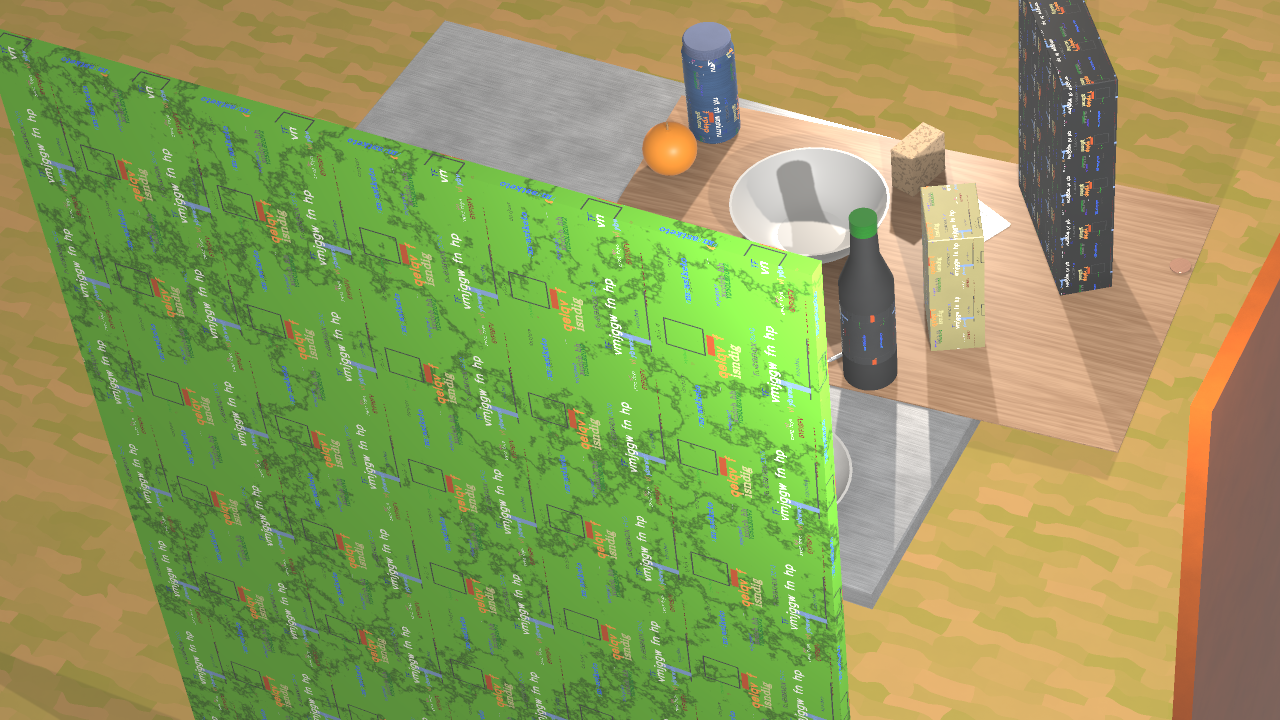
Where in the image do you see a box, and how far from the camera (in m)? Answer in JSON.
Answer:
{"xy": [953, 266], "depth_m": 3.271}

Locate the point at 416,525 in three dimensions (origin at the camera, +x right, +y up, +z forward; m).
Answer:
(-0.239, -0.177, 3.247)

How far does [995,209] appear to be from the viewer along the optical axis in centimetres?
351.5

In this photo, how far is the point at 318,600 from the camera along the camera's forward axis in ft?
11.32

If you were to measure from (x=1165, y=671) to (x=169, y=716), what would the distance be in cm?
132.0

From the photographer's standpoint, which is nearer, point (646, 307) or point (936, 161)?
point (646, 307)

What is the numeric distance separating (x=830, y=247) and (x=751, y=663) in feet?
1.90

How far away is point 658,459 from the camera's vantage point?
9.722 feet

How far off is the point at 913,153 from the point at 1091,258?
0.26 meters

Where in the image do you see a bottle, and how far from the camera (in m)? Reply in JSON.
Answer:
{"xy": [867, 308], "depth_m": 3.239}

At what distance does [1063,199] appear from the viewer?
330.2 cm

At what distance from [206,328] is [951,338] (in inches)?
32.09

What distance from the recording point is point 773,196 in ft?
11.60

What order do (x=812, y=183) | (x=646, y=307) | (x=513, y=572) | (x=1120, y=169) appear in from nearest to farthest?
(x=646, y=307) < (x=513, y=572) < (x=812, y=183) < (x=1120, y=169)

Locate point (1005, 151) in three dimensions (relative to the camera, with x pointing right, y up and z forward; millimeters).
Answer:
(566, 323, 4703)

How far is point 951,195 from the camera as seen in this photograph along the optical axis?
3291 mm

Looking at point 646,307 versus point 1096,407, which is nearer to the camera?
point 646,307

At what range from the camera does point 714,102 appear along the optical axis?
11.761ft

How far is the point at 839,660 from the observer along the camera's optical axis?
3.06 metres
